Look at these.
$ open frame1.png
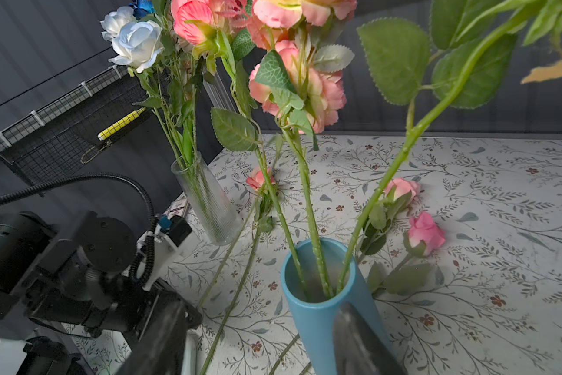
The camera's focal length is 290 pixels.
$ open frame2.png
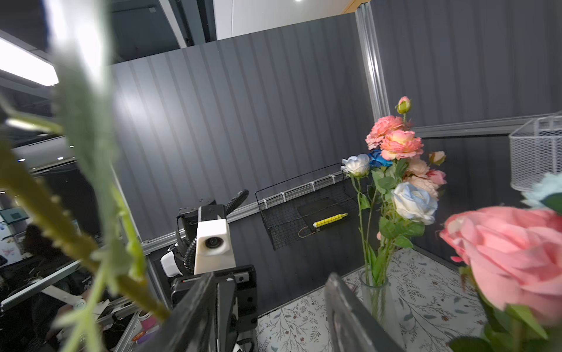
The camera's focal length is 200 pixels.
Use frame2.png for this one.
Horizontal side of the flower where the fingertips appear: left
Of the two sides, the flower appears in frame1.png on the left.
